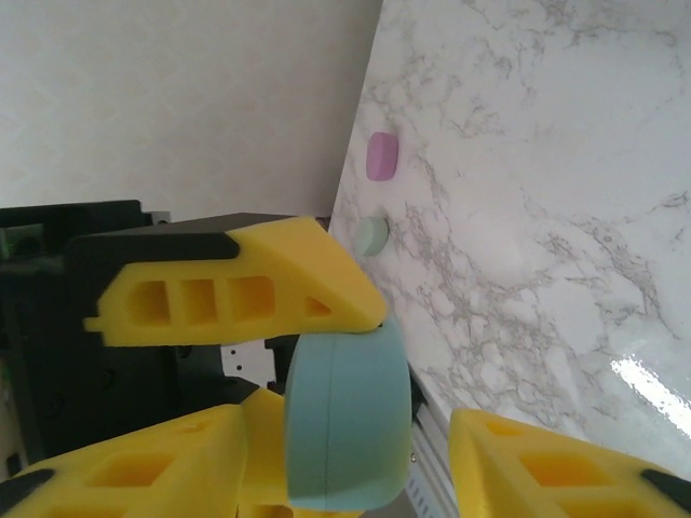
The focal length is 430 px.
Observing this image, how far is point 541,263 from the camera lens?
0.326 m

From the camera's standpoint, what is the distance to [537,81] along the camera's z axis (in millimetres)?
332

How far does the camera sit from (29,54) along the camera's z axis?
503 mm

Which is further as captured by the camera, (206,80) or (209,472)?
(206,80)

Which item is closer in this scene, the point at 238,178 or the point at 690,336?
the point at 690,336

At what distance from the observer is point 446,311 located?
433 mm

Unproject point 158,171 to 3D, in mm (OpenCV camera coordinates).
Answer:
(-279, -136, 631)

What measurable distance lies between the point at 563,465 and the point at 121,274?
9.2cm

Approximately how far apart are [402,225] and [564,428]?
27.9 centimetres

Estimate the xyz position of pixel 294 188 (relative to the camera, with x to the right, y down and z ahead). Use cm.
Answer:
(-8.8, -12.7, 73.2)

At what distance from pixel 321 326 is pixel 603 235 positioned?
25.9 cm

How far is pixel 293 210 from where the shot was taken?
0.755 m

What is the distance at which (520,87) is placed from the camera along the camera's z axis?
0.346 metres

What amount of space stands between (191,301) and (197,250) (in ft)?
0.040

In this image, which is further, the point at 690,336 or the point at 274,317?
the point at 690,336

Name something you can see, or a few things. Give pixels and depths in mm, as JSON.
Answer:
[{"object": "tabletop", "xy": [561, 216], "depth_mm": 310}]

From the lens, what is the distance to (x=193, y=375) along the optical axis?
13.2cm

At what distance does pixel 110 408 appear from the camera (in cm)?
11.0
